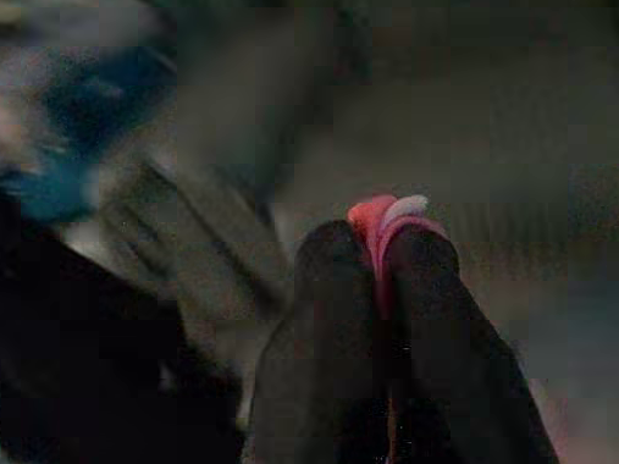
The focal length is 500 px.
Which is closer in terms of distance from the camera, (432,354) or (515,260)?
(432,354)

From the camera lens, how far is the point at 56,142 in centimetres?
98.0

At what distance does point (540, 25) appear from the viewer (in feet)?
2.889

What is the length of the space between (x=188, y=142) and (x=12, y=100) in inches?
14.34

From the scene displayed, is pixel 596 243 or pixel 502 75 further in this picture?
pixel 502 75

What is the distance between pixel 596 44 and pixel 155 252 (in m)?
0.941

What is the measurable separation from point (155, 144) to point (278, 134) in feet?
0.738

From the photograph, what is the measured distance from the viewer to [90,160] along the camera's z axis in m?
1.001

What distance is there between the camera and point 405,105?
0.858 m

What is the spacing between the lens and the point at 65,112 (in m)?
0.965

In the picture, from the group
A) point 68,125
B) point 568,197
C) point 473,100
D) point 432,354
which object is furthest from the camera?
point 68,125

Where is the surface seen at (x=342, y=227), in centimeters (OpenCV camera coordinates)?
(0.6, -0.1, 8.7)

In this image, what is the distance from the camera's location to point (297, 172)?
0.828 m

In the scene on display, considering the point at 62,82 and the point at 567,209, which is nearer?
the point at 567,209

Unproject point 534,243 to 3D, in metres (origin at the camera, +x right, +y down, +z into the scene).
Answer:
(0.292, 0.015, 0.619)

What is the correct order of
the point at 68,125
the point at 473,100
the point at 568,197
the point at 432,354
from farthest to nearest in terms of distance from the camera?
the point at 68,125 → the point at 473,100 → the point at 568,197 → the point at 432,354

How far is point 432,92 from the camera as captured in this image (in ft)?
2.817

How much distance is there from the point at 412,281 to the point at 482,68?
2.937ft

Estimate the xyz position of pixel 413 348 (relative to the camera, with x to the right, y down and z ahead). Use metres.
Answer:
(0.013, 0.015, 0.062)

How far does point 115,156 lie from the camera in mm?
940

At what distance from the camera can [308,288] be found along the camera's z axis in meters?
0.072
